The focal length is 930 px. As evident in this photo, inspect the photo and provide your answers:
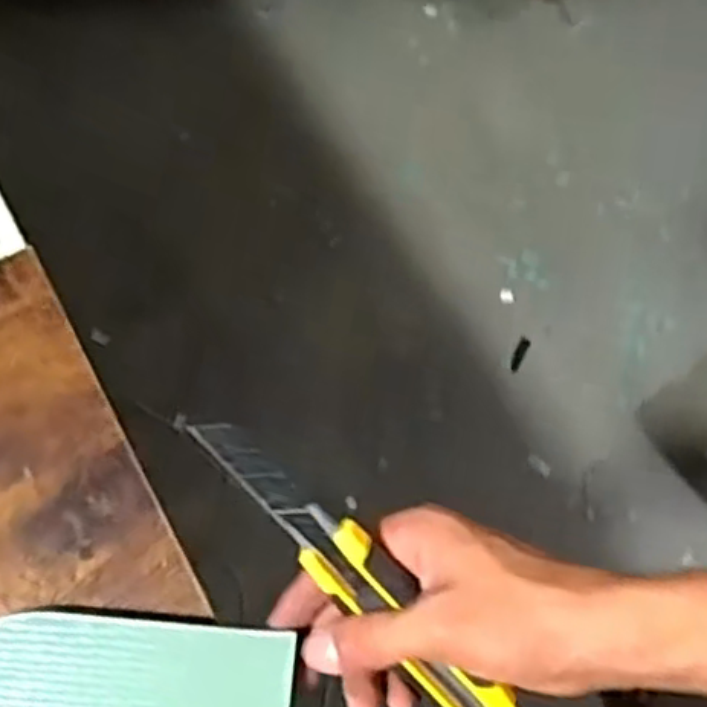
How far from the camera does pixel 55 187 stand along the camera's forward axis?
1.297 meters

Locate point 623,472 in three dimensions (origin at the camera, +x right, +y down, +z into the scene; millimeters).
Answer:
(373, 164, 1298)

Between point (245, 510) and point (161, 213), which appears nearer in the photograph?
point (245, 510)

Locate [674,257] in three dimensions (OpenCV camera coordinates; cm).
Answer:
(48.5, -14.6, 142.5)

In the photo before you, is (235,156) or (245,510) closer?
(245,510)

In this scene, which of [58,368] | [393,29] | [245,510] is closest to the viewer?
[58,368]

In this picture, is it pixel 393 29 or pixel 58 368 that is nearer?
pixel 58 368

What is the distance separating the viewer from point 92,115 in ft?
4.279

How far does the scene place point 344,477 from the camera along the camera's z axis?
1301mm

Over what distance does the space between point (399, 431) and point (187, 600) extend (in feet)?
3.027

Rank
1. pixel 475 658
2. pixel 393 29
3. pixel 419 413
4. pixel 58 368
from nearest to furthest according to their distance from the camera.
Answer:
pixel 475 658, pixel 58 368, pixel 419 413, pixel 393 29

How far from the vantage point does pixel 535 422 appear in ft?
4.343

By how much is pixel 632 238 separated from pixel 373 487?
0.542 meters

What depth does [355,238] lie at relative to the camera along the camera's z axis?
1.391 meters

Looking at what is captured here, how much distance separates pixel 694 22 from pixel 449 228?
769 mm

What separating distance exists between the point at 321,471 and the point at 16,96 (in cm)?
66.3

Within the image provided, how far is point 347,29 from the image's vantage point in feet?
5.373

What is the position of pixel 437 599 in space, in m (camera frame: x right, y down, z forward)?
(0.033, 0.097, 0.370)

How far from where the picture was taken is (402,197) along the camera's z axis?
141.6 centimetres

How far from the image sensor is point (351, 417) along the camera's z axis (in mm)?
1315

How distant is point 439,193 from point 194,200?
14.48 inches

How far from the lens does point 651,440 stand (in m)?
1.302

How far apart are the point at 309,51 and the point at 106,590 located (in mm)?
1402
